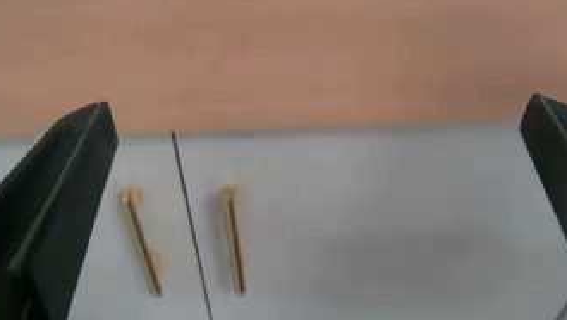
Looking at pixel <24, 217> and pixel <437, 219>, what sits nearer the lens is pixel <24, 217>.
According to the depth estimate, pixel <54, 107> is 39.2 centimetres from the camera.
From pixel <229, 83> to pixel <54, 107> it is 12.5 centimetres.
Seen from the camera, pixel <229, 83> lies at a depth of 40.8 centimetres.
